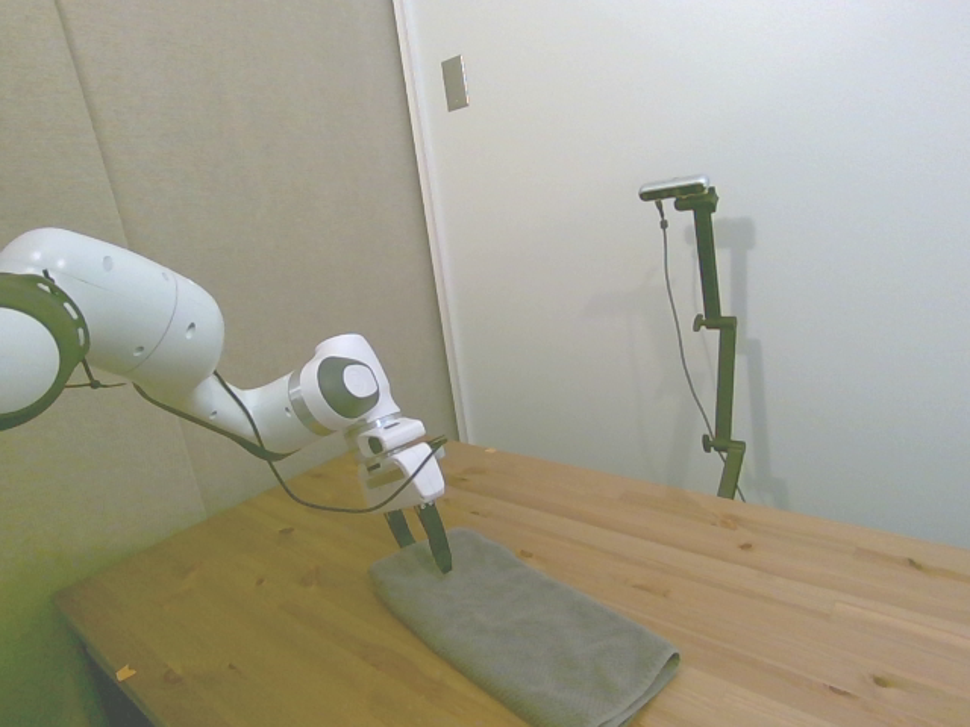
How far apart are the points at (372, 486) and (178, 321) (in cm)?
42.0
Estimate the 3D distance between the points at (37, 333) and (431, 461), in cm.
46.4
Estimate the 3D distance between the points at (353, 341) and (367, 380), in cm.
8.1
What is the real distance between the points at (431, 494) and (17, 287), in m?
0.49
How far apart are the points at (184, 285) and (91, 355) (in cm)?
9.9
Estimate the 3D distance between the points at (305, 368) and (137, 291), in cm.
26.0
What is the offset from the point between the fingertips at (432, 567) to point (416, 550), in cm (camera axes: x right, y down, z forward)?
-2.7, -1.2, 3.6
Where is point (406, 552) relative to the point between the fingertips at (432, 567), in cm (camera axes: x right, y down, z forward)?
-4.0, -1.2, 3.0
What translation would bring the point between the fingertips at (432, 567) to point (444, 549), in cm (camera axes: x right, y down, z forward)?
1.9, -3.7, -3.8
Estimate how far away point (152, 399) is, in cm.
62.7
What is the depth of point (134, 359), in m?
0.53
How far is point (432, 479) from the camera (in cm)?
76.6
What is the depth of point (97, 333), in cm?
49.0
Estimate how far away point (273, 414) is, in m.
0.74
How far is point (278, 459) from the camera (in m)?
0.79
